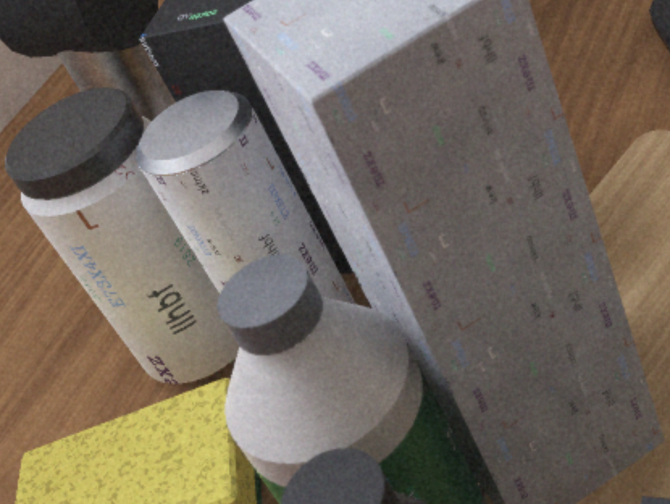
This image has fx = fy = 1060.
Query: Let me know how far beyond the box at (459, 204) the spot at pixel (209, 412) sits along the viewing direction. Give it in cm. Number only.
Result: 16.1
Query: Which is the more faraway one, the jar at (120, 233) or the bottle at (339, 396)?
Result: jar
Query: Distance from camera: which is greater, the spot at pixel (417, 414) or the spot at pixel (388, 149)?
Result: spot at pixel (417, 414)
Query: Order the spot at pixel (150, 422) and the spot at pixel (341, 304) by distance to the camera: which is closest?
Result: spot at pixel (341, 304)
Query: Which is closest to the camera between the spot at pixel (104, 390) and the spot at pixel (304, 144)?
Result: spot at pixel (304, 144)
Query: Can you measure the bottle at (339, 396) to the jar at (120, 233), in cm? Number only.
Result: 17.0
